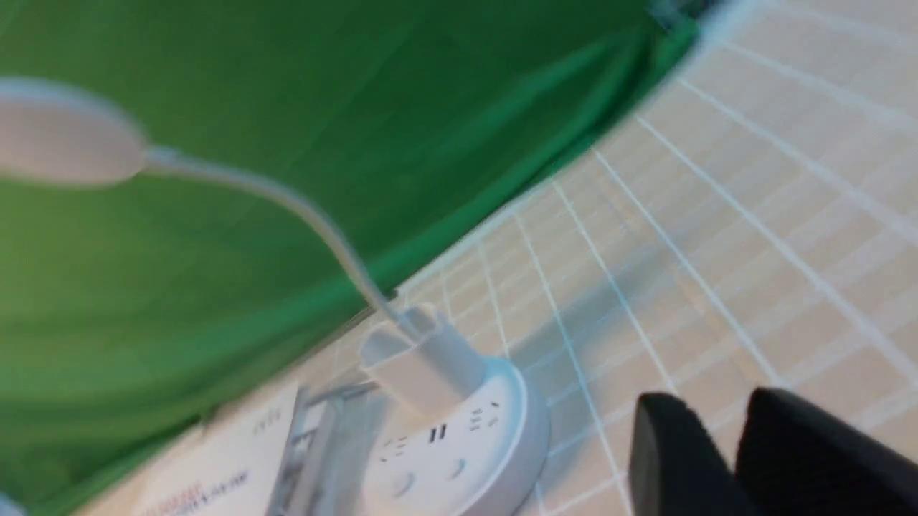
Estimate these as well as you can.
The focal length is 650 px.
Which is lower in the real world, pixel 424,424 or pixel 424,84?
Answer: Pixel 424,424 is lower.
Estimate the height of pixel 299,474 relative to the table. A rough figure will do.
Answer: Its height is 44 mm.
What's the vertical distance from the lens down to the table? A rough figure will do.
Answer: It's 287 mm up.
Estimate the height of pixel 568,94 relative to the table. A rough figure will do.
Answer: It's 43 mm up.
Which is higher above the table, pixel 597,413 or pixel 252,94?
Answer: It's pixel 252,94.
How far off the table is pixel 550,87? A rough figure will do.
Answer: Its height is 62 mm.
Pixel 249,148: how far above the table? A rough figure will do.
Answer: Its height is 210 mm.
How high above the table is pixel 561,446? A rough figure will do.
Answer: Its height is 0 mm.
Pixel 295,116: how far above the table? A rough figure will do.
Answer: Its height is 203 mm.
